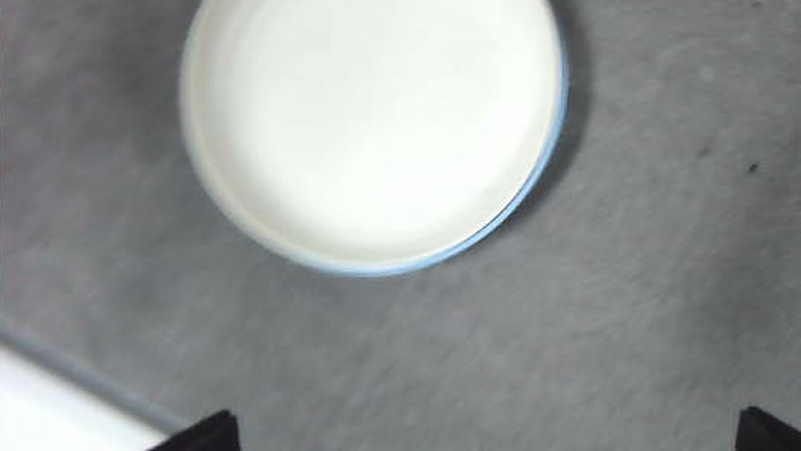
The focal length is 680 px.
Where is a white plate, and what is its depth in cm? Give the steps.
Pixel: (373, 73)
Opposite edges: (181, 91), (566, 91)
Size in the image = 566 − 181 = 385 px
Physical size ≈ 21.4 cm
Distance from the camera = focal length × physical size / size in the image = 680 × 21.4 / 385 = 37.8 cm
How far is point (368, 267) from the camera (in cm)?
35.0
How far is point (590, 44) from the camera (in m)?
0.369
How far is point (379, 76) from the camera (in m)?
0.381
